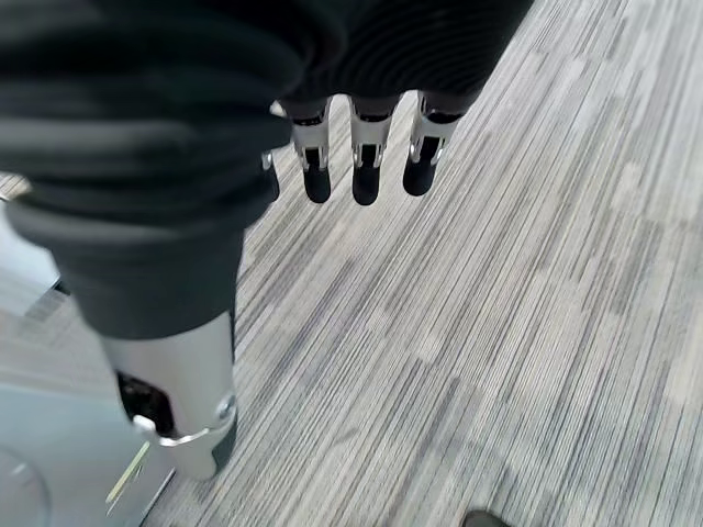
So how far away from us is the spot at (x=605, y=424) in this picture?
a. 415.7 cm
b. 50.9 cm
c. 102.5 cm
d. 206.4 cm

b

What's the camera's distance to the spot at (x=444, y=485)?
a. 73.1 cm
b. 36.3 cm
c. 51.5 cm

c

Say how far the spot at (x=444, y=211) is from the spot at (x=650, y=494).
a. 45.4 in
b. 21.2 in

b

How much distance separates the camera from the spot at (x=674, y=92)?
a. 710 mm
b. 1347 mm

a

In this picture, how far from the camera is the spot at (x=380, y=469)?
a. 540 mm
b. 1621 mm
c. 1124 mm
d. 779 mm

a

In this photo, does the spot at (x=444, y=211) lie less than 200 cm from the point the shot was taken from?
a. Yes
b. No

a

